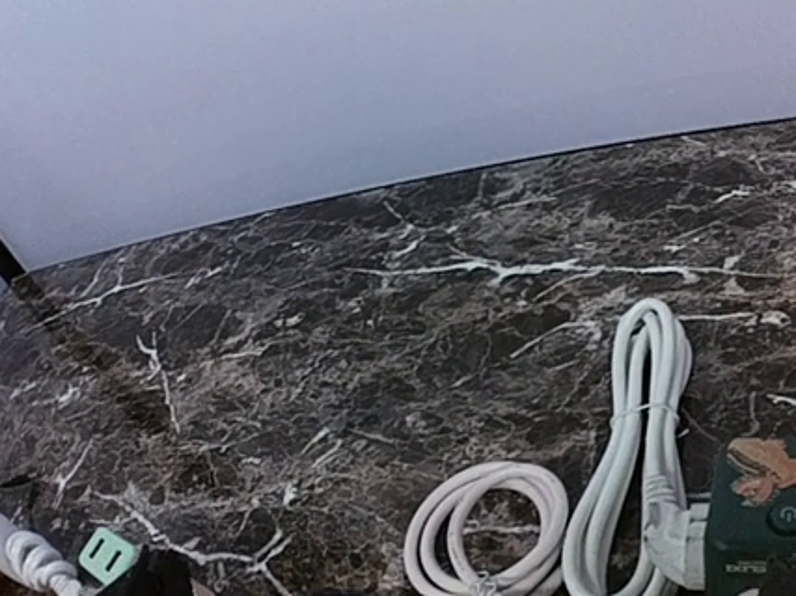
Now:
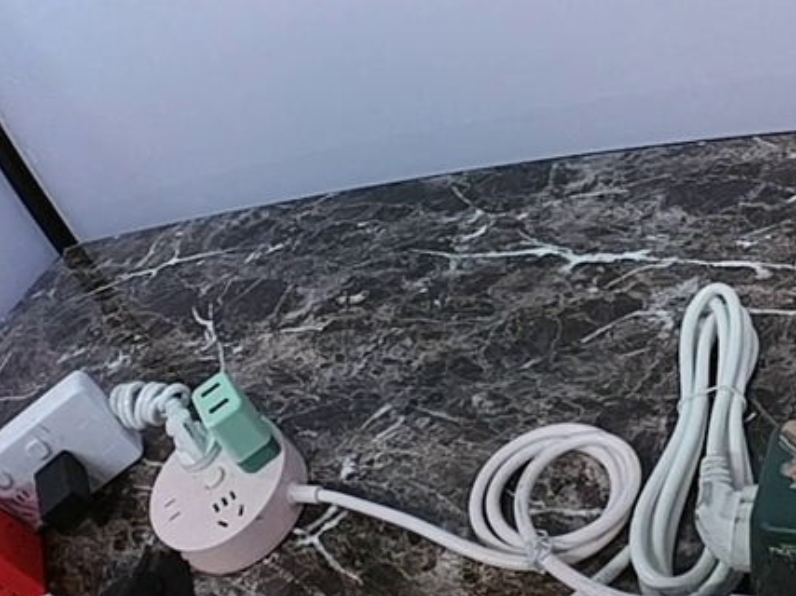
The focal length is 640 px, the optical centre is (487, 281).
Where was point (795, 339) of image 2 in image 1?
[723, 345]
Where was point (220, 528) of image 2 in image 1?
hidden
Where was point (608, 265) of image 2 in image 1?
[536, 276]
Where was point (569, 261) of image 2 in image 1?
[498, 274]
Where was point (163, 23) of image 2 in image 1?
[92, 51]
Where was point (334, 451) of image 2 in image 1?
[277, 478]
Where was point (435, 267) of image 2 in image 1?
[367, 285]
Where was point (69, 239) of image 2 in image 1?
[17, 268]
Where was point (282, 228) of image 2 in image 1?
[220, 250]
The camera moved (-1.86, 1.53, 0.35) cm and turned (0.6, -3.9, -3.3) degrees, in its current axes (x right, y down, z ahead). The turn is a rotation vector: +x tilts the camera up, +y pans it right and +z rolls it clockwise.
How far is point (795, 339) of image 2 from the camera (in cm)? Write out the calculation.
Match in image 1: (723, 345)
Lens distortion: too large to triangulate
Depth ≈ 32.7 cm
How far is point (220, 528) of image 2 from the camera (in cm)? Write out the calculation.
Match in image 1: hidden, so can't triangulate
Depth ≈ 31.3 cm
